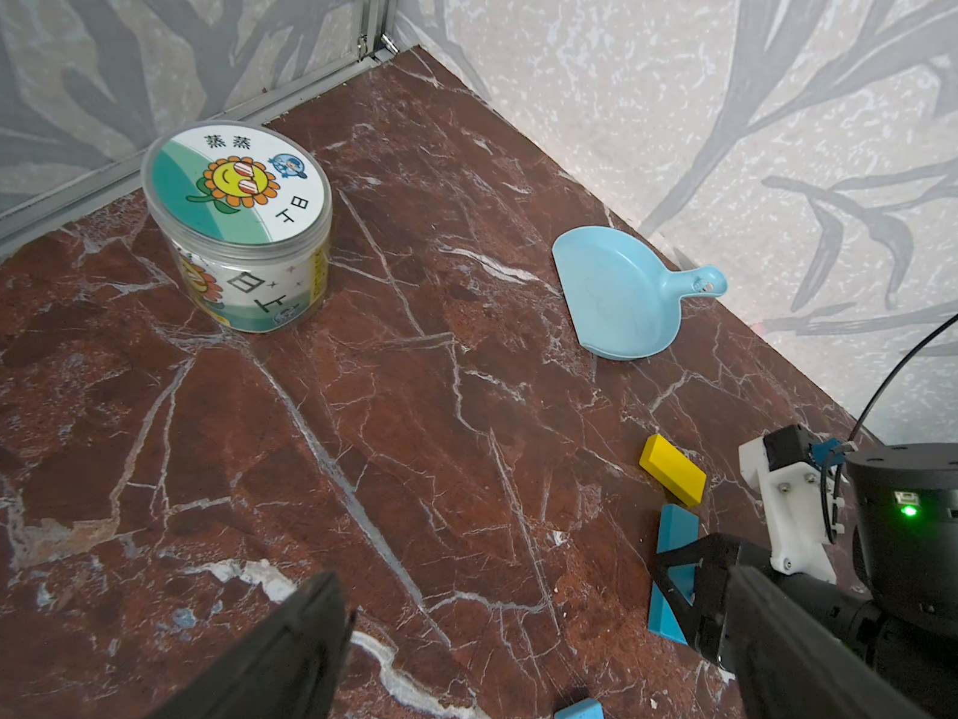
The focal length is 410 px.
Operator: Quick check: the teal block @ (687, 527) or the pale-blue dustpan, which is closer to the claw?
Robot: teal block
Operator: What's the lateral misalignment of the short yellow block @ (678, 474) relative to the jaws in cm? Leave out the unit. Use signs: + is right.
Robot: +13.0
